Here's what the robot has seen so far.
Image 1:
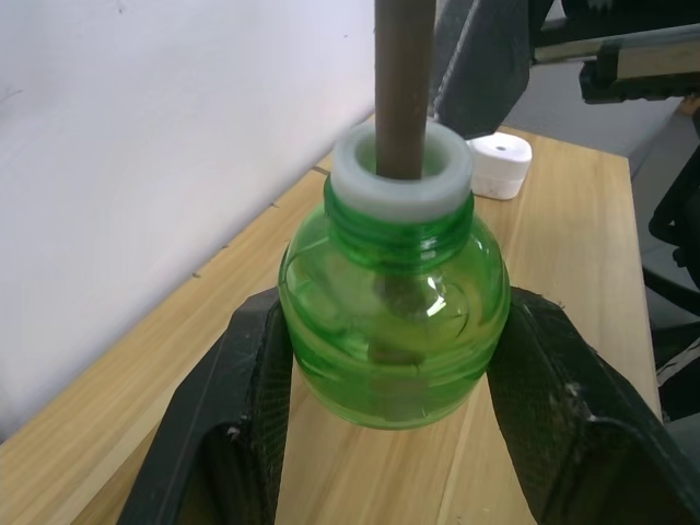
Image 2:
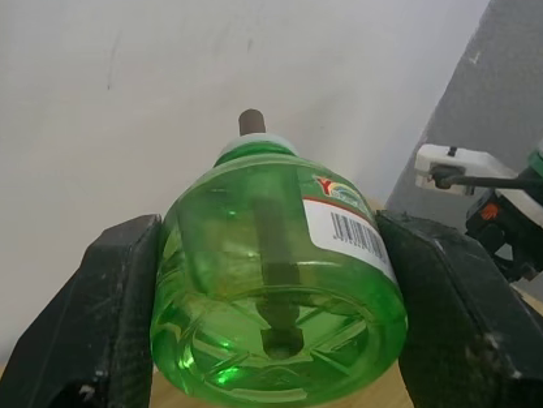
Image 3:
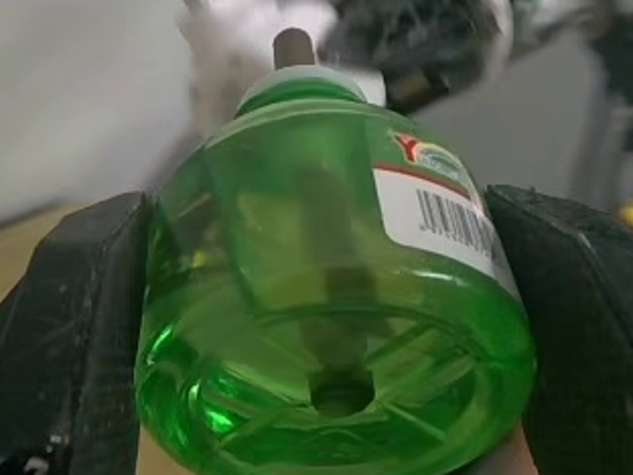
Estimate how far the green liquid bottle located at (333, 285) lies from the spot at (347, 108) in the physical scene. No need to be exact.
roughly 28 millimetres
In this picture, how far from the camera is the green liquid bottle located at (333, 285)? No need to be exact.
roughly 75 millimetres
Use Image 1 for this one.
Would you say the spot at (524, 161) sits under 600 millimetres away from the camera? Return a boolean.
true
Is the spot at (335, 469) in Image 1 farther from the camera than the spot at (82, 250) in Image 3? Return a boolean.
true
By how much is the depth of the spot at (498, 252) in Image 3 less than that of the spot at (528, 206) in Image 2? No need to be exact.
250 millimetres
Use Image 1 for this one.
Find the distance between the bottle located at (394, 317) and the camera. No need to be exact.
roughly 68 millimetres
